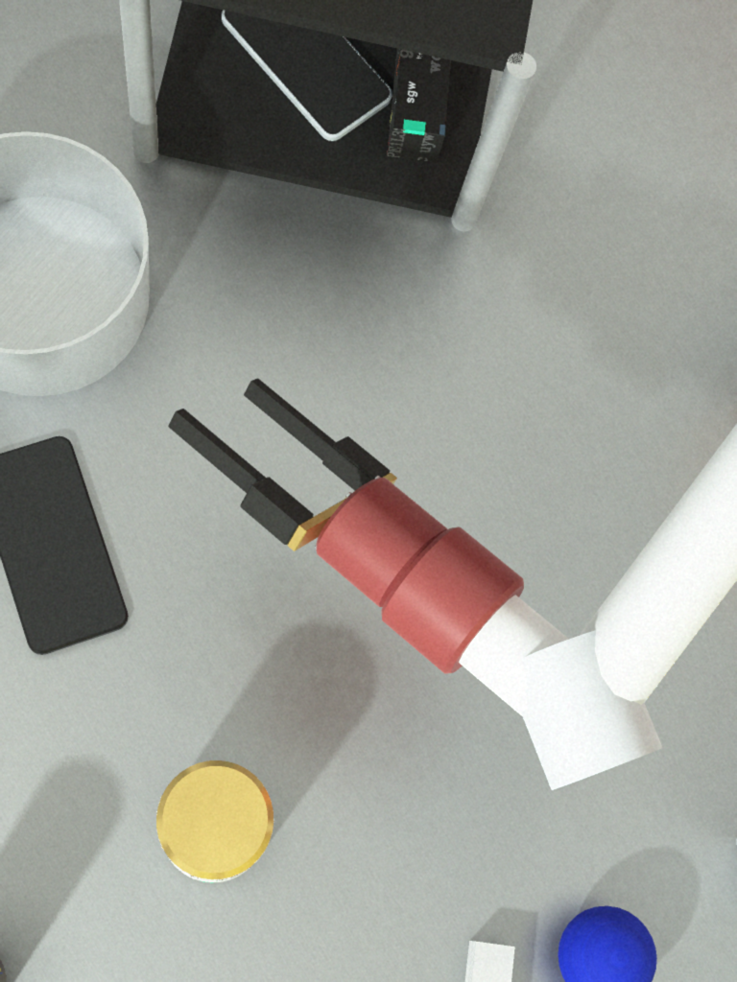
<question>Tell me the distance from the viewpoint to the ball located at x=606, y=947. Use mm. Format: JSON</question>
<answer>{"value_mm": 988}</answer>
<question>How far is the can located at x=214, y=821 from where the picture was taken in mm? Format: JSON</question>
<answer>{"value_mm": 940}</answer>
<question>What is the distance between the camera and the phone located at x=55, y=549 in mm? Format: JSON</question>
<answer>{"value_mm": 1079}</answer>
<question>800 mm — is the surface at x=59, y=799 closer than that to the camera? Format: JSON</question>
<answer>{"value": false}</answer>
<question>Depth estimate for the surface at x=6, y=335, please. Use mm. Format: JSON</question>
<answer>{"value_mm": 1123}</answer>
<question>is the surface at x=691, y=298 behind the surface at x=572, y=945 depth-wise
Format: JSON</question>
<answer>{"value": true}</answer>
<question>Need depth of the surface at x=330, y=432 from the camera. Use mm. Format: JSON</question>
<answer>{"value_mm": 1133}</answer>
